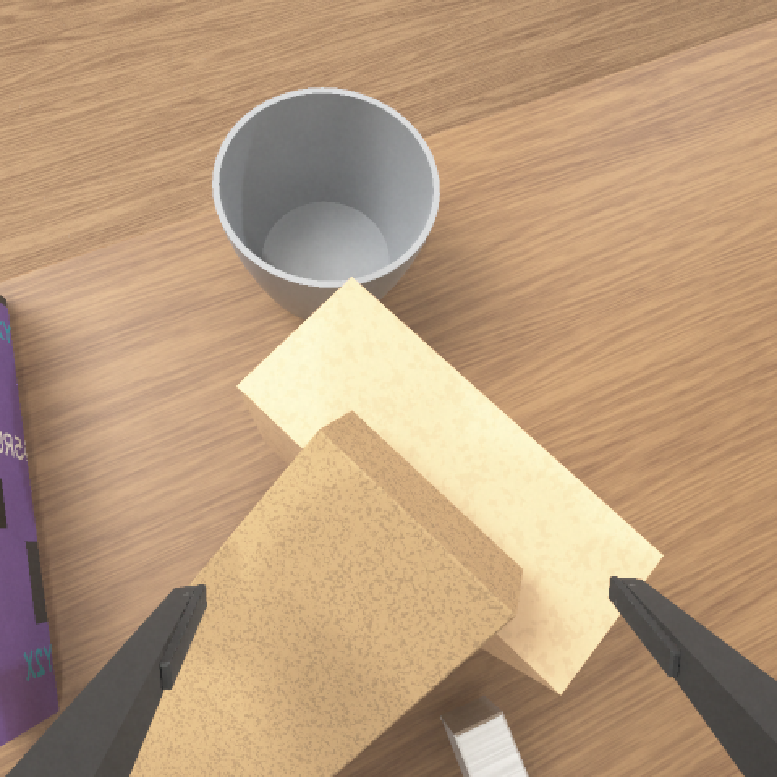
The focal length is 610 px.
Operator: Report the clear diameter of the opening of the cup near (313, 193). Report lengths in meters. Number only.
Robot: 0.071
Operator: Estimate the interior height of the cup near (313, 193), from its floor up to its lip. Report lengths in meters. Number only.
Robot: 0.053
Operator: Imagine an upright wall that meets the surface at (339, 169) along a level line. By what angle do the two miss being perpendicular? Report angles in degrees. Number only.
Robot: 78
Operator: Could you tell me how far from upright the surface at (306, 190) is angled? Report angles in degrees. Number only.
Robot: 14
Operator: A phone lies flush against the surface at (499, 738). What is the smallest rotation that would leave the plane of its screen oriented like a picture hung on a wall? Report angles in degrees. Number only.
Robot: 90
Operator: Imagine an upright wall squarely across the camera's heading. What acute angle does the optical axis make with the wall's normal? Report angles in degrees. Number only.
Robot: 74
